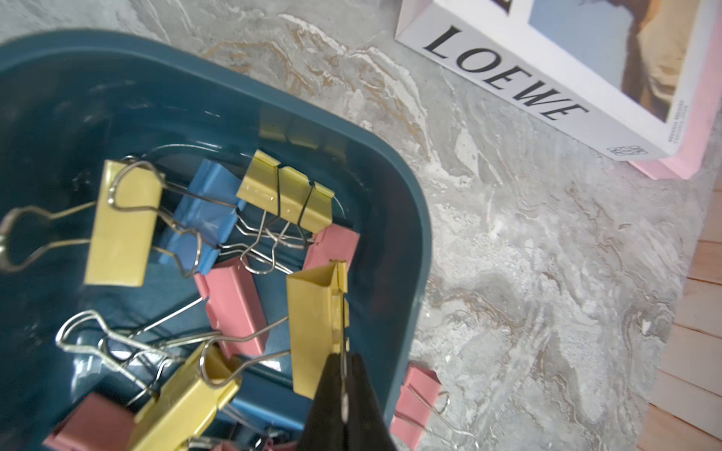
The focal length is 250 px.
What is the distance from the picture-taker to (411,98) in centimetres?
18.0

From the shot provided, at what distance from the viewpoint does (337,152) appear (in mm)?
123

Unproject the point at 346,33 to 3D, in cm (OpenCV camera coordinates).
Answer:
(0.0, -11.2, 16.1)

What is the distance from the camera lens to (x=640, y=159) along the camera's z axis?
0.807 ft

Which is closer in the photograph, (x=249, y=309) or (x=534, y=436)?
(x=249, y=309)

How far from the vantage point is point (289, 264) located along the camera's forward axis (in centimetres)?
16.1

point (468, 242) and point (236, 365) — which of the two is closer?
point (236, 365)

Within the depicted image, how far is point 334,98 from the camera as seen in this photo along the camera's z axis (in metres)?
0.163

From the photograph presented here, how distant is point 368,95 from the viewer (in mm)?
170

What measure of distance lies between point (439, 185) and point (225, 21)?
169 mm

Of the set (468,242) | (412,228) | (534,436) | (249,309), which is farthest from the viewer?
(534,436)

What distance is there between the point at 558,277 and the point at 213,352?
0.313 meters

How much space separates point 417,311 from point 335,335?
0.142 ft

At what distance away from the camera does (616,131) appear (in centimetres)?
21.1

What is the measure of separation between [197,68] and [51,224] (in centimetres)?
8.9

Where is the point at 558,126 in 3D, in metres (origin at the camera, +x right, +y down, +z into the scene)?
(0.190, -0.080, 0.225)

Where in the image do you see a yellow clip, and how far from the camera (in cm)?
(316, 328), 9.8 cm

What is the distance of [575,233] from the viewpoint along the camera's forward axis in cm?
25.7
